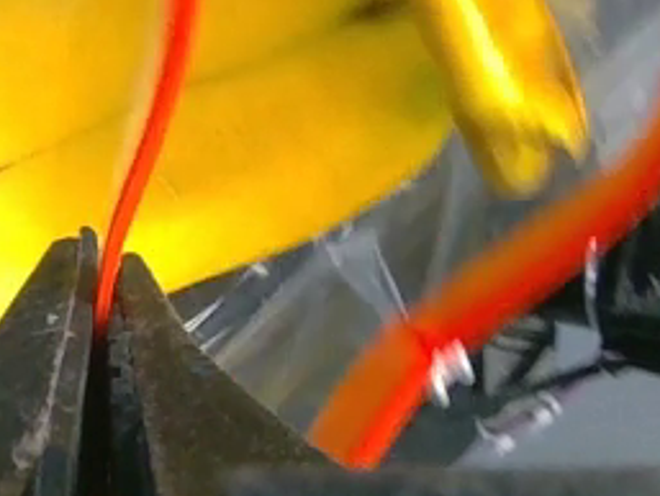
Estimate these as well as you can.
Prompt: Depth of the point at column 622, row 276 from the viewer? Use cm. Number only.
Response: 51.6

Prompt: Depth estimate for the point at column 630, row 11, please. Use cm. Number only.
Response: 69.3

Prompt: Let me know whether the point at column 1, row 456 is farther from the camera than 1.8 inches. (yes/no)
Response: yes

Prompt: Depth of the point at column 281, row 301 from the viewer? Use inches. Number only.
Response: 18.8

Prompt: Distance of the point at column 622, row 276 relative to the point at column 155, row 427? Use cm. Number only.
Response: 45.1

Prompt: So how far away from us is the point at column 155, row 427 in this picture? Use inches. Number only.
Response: 3.4

